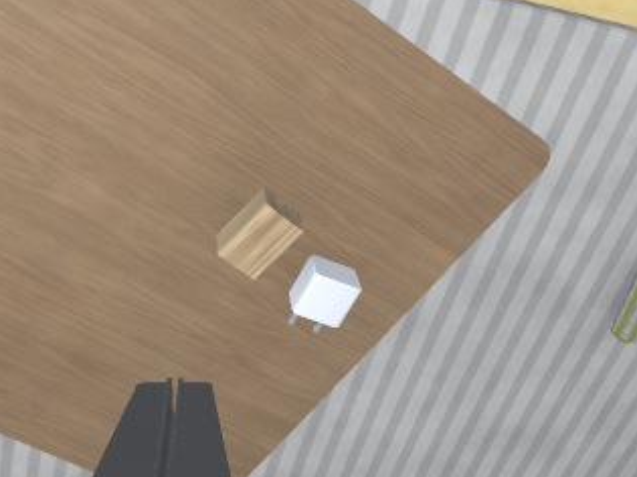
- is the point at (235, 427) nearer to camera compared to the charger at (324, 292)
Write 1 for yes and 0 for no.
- 0
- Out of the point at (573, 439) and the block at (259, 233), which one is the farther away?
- Looks like the point at (573, 439).
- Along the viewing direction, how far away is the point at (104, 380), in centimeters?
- It's 49.2 cm away.
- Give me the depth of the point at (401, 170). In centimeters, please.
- Maybe 43.2 cm.
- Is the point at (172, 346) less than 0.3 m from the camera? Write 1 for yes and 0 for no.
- 0
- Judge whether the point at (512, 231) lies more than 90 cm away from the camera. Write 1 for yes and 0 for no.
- 0
